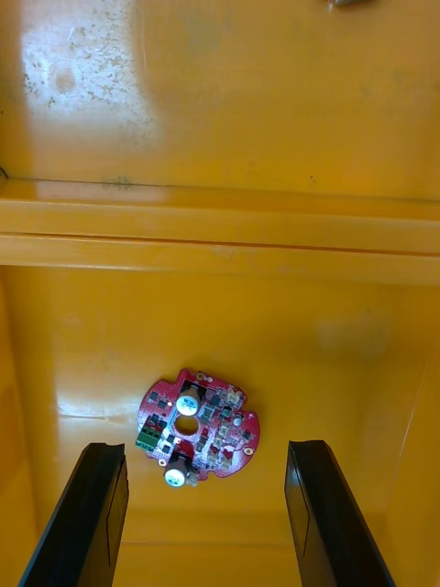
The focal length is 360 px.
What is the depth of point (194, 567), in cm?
31.1
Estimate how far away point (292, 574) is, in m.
0.31
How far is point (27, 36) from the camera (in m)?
0.20
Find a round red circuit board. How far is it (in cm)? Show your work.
Position in the image: (196, 439)
Edges: (159, 381), (234, 473)
Size in the image = √((234 - 159)² + (473 - 381)²) = 119 px
True size ≈ 9.1 cm
Distance = focal length × true size / size in the image = 360 × 9.1 / 119 = 27.5 cm
